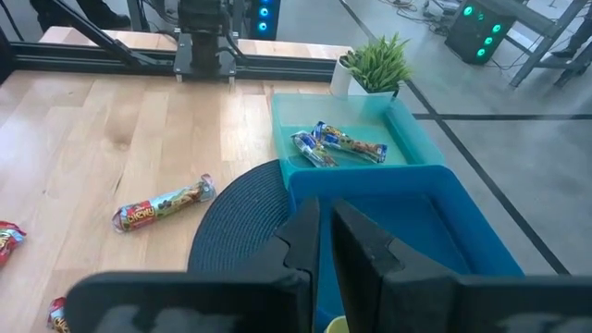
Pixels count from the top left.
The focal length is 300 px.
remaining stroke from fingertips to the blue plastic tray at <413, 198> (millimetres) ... 355
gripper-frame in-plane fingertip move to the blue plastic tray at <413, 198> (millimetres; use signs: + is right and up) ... [189, -174]
